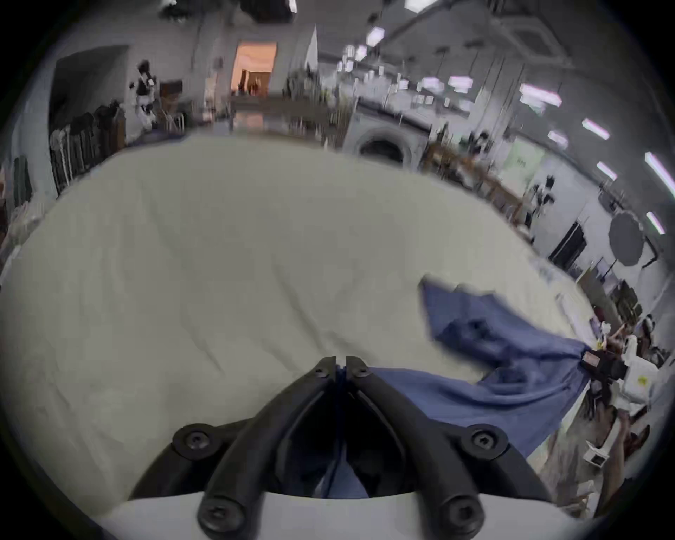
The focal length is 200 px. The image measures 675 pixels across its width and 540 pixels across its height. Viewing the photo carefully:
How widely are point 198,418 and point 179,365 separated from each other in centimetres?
5.2

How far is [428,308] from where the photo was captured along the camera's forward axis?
270mm

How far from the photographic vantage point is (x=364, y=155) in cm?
127.5

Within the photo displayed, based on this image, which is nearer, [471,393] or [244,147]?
[471,393]

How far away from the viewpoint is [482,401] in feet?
0.484

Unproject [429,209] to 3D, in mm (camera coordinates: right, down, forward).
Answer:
(281, -189, 555)

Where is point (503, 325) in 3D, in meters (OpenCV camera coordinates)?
(0.299, 0.099, 0.272)

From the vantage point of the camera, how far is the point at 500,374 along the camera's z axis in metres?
0.204

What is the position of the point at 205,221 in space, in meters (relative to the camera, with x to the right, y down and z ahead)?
(-0.200, -0.074, 0.256)

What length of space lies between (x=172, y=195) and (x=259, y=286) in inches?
11.02

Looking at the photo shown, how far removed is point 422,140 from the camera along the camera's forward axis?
1168 millimetres

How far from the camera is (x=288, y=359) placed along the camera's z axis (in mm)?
174

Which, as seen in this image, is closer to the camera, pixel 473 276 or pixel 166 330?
pixel 166 330

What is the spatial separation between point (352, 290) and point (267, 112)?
4.743 ft

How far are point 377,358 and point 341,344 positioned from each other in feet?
0.138

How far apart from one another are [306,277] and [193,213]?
21.7 centimetres

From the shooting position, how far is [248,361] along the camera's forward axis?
0.160 m

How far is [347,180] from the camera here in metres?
0.515

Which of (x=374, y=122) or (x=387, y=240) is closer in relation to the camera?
(x=387, y=240)

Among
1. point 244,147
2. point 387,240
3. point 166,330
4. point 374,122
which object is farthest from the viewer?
point 374,122

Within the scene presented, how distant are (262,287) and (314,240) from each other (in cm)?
11.3

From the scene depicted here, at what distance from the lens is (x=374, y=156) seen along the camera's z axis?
128.7 centimetres

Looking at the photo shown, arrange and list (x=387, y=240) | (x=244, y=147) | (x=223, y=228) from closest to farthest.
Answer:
(x=223, y=228)
(x=387, y=240)
(x=244, y=147)
